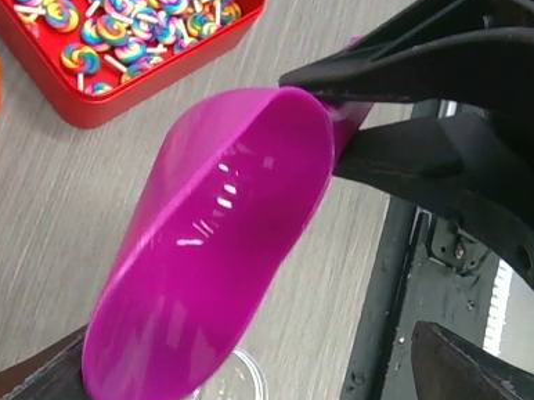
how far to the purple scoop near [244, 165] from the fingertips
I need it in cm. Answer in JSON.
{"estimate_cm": 6.0}
